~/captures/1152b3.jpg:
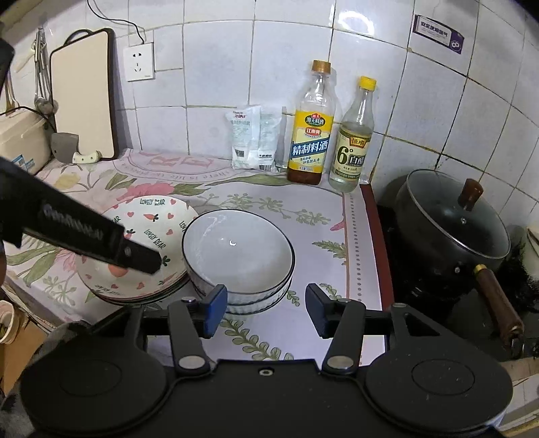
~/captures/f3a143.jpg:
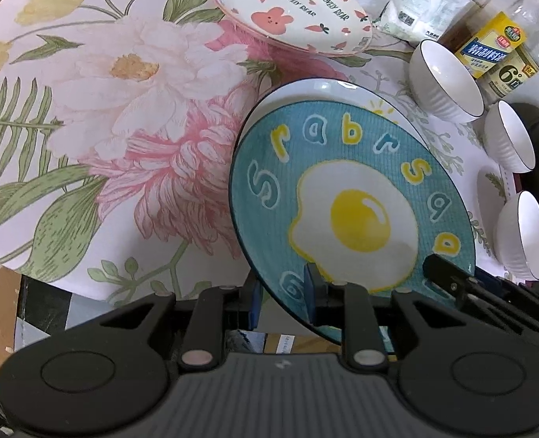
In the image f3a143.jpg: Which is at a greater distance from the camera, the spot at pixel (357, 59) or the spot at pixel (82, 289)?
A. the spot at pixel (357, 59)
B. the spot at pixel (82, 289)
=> A
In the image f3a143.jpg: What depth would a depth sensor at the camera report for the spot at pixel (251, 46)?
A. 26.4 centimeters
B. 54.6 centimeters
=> A
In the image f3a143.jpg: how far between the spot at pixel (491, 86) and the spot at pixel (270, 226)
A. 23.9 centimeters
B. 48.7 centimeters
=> B
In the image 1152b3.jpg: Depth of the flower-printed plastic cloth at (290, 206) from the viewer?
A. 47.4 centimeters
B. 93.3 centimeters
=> A
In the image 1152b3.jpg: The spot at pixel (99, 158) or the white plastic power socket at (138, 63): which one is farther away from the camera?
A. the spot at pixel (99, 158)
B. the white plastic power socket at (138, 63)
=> A
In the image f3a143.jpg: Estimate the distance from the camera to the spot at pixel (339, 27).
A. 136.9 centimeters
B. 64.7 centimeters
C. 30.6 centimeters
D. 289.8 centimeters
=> C
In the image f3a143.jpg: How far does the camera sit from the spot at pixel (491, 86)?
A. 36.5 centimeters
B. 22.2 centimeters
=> A
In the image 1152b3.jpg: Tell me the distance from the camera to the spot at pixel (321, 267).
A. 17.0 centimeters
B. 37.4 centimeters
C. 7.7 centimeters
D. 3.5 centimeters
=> B
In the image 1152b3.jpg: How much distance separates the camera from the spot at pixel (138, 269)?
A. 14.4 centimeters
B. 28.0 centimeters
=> A
